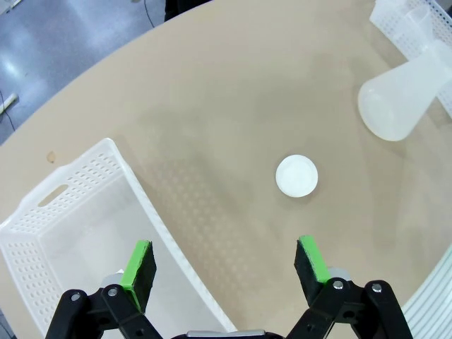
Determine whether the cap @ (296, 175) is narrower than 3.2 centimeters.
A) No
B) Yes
A) No
